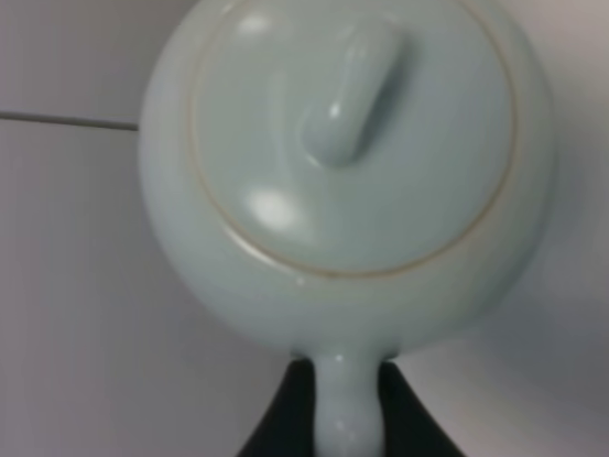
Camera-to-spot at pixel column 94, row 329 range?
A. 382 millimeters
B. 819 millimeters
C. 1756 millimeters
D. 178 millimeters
A
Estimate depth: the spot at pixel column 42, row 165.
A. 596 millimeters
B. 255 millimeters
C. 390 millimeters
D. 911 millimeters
C
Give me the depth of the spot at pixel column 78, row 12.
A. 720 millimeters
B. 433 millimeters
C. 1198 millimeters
B
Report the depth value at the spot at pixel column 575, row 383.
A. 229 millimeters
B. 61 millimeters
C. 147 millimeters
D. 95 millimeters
A
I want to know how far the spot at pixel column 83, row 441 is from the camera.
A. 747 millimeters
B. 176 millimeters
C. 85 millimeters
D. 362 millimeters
D
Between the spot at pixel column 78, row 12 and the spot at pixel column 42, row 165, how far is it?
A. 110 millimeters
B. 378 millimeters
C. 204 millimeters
A
